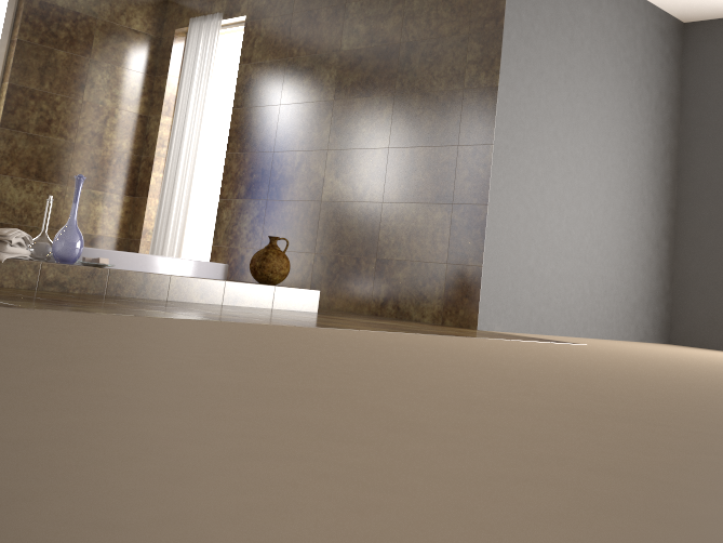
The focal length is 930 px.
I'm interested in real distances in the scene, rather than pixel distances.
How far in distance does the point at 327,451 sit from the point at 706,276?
6.47m

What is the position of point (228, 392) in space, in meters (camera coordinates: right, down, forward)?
(-0.18, 0.16, 1.37)

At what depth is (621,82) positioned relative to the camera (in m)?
6.48

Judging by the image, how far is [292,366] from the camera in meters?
1.89

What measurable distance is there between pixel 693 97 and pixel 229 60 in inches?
156

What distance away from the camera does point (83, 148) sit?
778cm

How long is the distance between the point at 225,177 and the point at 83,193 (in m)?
1.35

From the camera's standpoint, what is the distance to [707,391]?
2455 mm

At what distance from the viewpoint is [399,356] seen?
2.51 metres

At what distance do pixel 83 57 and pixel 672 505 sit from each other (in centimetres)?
754

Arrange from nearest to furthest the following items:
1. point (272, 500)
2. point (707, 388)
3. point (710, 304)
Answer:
point (272, 500) → point (707, 388) → point (710, 304)

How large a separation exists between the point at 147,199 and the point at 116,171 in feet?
1.19

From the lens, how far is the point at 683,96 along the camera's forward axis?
710 centimetres

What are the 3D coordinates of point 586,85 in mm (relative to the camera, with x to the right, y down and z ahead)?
(1519, -1237, 6149)

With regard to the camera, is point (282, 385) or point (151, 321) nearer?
point (282, 385)

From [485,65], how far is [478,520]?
5.05m

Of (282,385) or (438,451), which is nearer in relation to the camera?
(438,451)

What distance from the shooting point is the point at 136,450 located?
2.89 feet

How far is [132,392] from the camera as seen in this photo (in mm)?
1266

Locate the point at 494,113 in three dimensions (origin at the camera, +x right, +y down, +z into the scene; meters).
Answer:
(0.79, -0.93, 5.47)

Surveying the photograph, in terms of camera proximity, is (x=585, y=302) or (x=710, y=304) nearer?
(x=585, y=302)

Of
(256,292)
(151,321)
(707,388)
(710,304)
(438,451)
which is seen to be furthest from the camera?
(710,304)

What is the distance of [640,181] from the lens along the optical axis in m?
6.71
